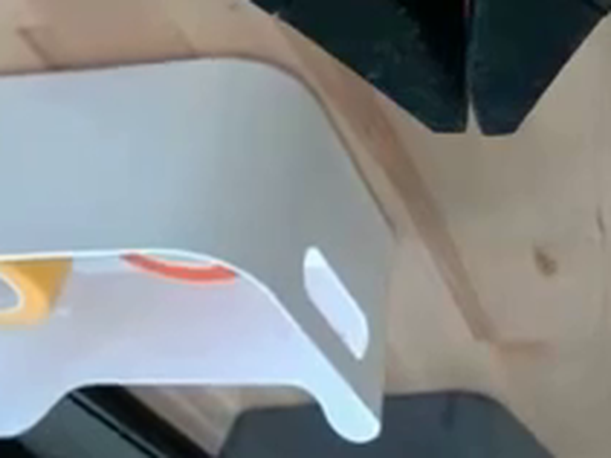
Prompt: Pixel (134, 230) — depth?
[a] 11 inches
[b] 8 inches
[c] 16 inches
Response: a

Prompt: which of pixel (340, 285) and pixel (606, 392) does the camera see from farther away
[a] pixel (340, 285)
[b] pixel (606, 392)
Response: b

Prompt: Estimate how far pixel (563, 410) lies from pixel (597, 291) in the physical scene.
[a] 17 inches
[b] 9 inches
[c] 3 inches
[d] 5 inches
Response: d

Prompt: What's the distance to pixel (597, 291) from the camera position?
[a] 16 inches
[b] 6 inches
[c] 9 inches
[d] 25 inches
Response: a

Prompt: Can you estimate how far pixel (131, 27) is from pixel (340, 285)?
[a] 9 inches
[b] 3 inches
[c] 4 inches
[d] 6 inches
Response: c

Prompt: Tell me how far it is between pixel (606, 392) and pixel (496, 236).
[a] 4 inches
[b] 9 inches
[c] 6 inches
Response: c

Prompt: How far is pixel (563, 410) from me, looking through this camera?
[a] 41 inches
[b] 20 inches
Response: b

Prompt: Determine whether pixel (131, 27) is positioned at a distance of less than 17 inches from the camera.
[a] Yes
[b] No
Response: a

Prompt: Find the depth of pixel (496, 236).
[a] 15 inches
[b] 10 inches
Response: a

